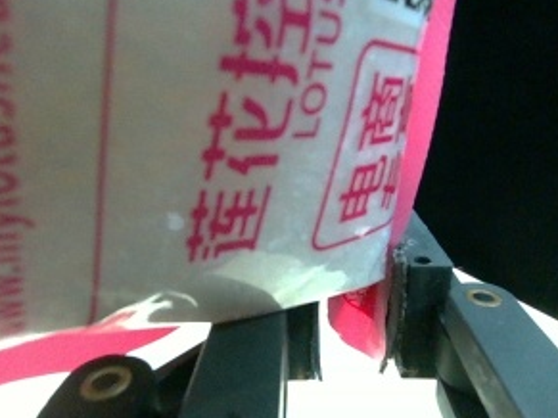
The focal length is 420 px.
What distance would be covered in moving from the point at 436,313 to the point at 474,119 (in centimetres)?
25.4

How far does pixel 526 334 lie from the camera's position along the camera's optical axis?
2.40 inches

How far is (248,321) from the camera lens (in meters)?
0.07

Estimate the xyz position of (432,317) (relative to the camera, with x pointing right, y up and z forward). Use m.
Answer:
(0.029, -0.020, 0.076)

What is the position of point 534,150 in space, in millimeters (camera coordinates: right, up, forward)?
(172, 39, 267)

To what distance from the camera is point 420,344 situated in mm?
79

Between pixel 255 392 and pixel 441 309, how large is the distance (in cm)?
3.8

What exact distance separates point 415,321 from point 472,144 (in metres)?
0.25

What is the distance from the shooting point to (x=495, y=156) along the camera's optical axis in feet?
0.93

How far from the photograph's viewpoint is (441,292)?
75 millimetres

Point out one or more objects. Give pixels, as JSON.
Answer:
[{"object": "soft white packet", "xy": [142, 146]}]

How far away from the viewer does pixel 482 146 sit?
287 millimetres

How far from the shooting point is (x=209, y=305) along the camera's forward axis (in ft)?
0.21

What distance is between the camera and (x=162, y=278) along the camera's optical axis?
0.06 metres

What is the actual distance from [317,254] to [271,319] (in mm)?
13
